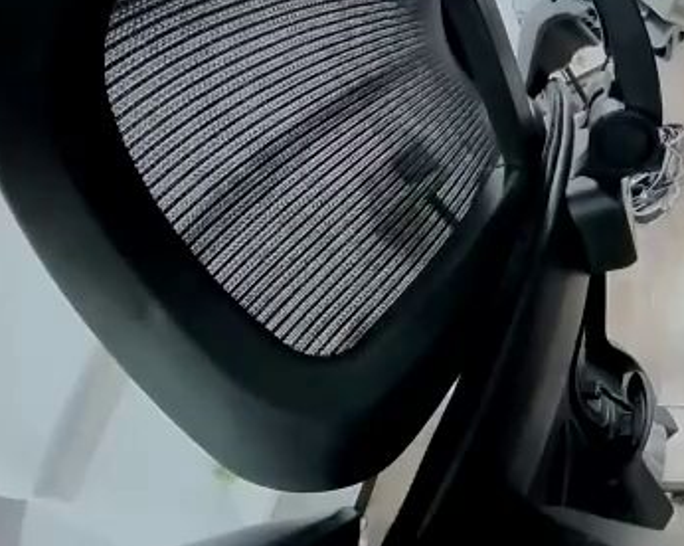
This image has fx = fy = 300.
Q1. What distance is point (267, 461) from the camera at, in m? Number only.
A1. 0.10

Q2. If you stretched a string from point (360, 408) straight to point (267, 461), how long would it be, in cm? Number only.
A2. 4

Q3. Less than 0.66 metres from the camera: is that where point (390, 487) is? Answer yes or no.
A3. no

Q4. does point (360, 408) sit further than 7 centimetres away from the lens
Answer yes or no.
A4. yes

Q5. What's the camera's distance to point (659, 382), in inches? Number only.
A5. 23

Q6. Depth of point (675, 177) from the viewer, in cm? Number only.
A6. 97

